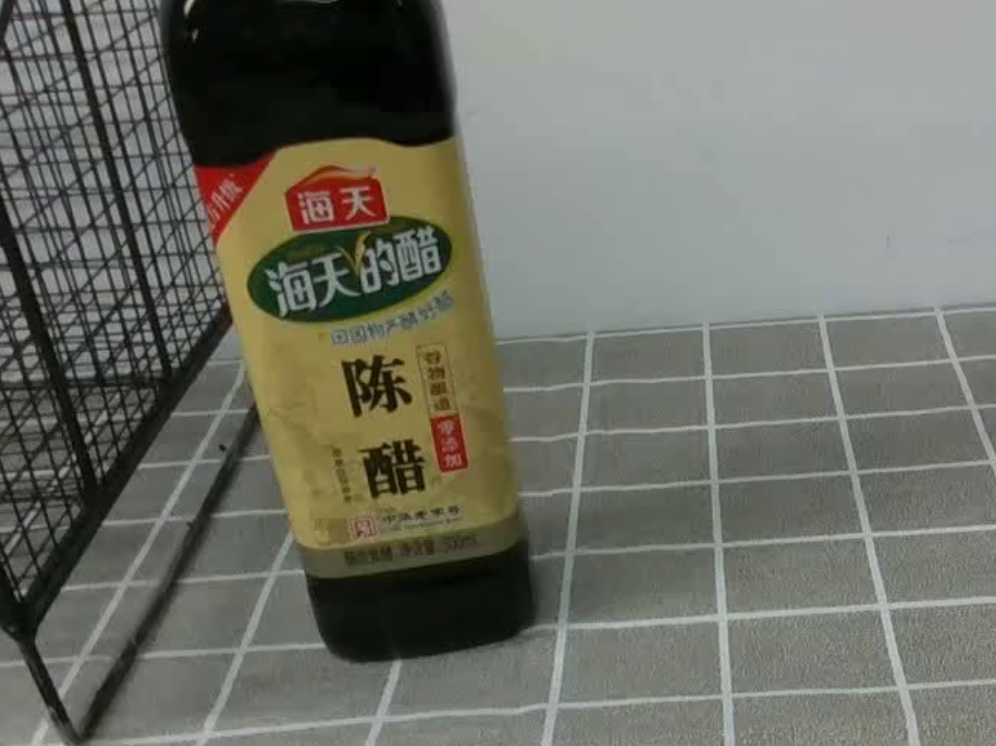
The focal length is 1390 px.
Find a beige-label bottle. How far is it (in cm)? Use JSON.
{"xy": [359, 343], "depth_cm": 35.4}
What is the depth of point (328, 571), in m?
0.395
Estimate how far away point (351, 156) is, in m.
0.327
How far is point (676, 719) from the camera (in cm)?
38.7
